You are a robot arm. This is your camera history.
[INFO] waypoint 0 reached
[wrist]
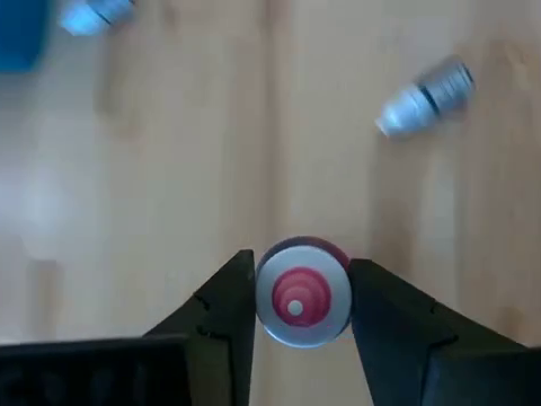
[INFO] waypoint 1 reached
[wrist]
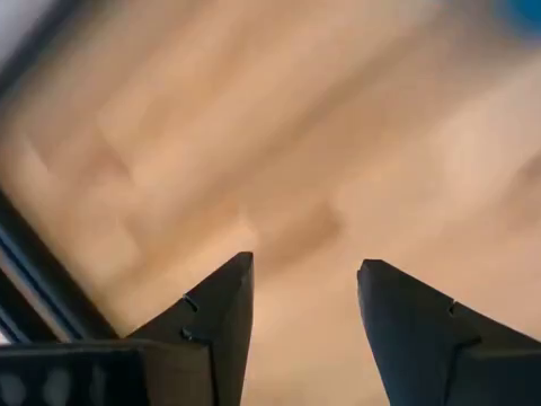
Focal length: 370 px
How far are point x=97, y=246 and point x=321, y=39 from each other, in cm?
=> roughly 22.0 cm
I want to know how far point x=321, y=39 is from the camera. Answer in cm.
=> roughly 21.0 cm
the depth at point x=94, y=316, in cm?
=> roughly 29.6 cm
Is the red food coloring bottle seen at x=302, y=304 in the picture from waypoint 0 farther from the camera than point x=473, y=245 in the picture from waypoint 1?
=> no
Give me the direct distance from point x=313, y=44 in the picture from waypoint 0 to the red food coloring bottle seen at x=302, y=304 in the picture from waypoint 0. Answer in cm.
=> roughly 17.0 cm
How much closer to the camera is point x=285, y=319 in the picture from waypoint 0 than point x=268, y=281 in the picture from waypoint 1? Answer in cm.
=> 16.2 cm
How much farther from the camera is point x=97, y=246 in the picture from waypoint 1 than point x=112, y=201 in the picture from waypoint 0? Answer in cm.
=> 4.9 cm
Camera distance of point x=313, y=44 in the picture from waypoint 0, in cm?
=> roughly 21.3 cm
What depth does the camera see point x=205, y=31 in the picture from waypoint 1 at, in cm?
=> roughly 22.5 cm
